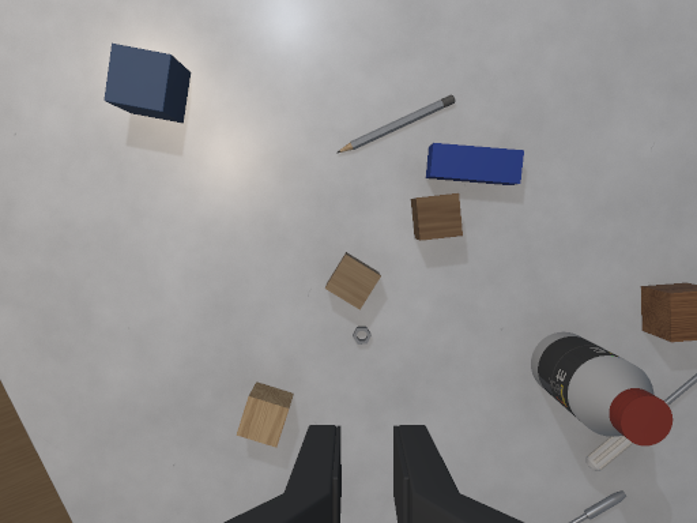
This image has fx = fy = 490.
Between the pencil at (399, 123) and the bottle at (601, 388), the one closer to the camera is the bottle.
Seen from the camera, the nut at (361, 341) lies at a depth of 39cm.
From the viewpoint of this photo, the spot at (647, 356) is 40cm away.
